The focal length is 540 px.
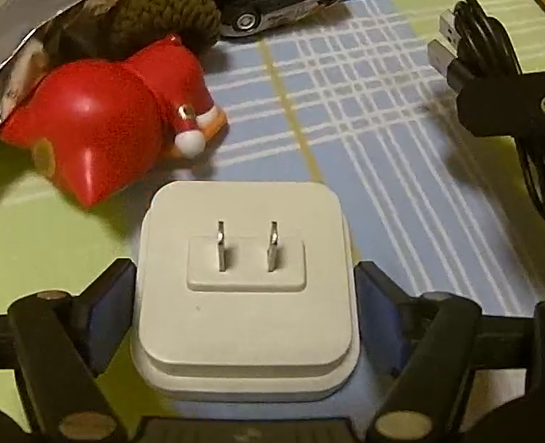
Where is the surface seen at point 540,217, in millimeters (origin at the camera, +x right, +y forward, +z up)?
(108, 201, -2)

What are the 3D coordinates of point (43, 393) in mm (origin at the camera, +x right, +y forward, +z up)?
(-32, 69, -25)

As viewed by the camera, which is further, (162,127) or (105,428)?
(162,127)

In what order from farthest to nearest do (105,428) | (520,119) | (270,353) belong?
(520,119), (270,353), (105,428)

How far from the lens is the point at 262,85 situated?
0.216m

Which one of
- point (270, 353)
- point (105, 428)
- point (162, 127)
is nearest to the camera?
point (105, 428)

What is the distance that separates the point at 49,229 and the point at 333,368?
0.108 metres

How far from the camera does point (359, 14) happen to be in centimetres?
24.3

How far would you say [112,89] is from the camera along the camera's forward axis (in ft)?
0.521

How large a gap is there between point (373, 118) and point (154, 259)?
11.7cm

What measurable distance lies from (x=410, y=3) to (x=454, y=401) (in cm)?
22.8

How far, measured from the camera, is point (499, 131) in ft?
0.527

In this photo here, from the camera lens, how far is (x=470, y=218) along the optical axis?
0.198 m

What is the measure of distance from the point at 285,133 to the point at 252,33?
5.1 centimetres

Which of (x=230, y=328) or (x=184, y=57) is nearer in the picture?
(x=230, y=328)

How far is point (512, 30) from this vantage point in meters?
0.253

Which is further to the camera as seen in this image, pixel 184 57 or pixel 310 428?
pixel 184 57

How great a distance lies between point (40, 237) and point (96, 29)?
75 mm

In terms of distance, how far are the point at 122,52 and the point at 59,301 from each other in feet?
0.358

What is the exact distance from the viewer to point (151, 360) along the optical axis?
0.410ft

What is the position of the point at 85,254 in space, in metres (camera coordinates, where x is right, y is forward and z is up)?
(-0.062, 0.175, -0.012)

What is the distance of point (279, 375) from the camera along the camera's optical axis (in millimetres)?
127

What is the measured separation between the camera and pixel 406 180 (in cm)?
20.2
